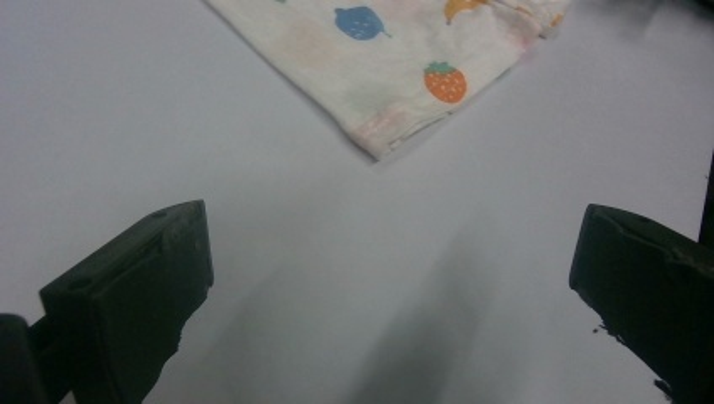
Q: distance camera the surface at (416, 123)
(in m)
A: around 0.170 m
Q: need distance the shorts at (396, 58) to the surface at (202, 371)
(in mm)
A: around 167 mm
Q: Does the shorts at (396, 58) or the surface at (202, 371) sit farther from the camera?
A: the shorts at (396, 58)
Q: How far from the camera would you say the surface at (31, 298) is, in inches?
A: around 4.0 in
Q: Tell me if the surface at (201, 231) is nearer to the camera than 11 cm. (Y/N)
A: Y
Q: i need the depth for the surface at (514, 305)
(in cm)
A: around 13.3 cm
